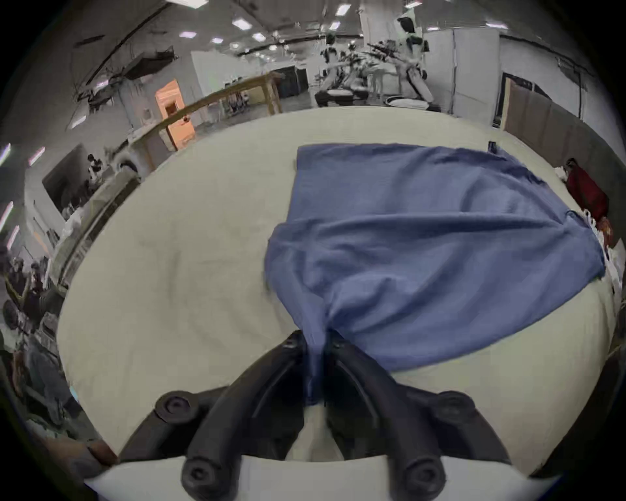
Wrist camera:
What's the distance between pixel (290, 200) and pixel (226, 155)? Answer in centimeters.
33.8cm
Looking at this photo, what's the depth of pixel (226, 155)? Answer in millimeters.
414mm
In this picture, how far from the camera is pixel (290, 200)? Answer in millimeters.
221mm
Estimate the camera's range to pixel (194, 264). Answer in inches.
7.1in
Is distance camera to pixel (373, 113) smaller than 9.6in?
no
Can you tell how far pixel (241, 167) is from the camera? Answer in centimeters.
32.6cm
